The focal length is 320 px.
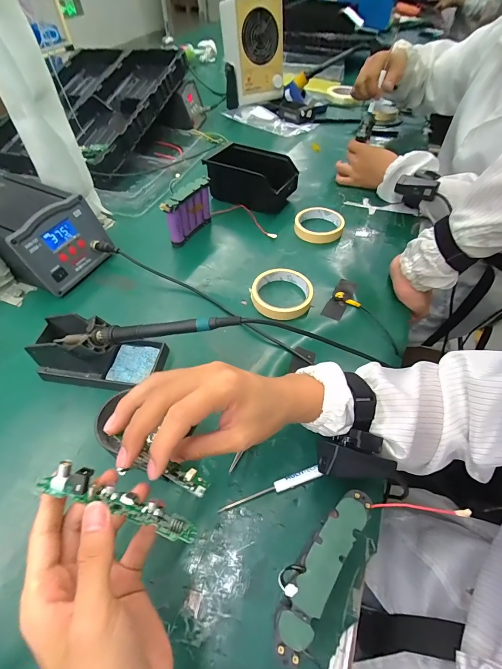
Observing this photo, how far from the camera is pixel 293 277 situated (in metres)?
0.499

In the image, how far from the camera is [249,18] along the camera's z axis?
2.733 feet

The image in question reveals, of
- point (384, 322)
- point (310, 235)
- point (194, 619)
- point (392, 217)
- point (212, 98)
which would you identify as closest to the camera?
point (194, 619)

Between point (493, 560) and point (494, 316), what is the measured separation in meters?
0.681

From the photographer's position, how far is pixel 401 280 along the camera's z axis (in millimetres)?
467

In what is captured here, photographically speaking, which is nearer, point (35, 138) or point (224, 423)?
point (224, 423)

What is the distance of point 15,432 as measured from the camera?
37.4 cm

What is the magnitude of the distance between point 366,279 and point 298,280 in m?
0.111

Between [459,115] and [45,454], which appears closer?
[45,454]

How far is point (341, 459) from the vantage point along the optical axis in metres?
0.293

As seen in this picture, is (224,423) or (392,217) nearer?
(224,423)

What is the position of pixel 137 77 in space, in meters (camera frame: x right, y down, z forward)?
(-0.321, -0.730, 0.908)

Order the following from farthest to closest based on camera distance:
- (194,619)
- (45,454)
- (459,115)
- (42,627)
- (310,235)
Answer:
(459,115)
(310,235)
(45,454)
(194,619)
(42,627)

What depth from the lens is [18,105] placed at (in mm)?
456

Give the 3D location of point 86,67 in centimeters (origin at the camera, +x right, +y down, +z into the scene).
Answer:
(-46.8, -76.0, 90.9)

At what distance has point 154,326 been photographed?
0.345 meters

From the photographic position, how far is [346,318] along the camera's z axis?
0.459m

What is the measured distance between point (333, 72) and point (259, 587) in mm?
1590

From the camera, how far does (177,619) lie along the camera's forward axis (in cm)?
27.4

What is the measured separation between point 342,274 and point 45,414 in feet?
1.511

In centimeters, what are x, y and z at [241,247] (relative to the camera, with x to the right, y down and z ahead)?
(-1.7, -15.4, 56.7)

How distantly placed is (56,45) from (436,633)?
2871mm

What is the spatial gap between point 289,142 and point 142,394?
880 millimetres
